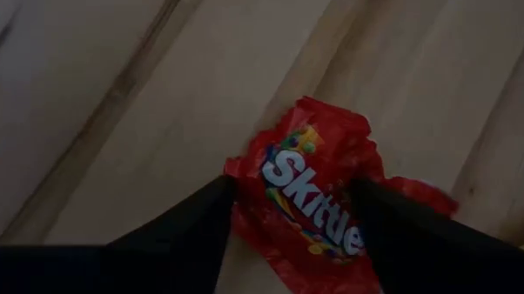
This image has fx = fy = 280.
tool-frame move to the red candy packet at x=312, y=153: Right: 0.4 cm, up: 2.0 cm and back: 0.9 cm
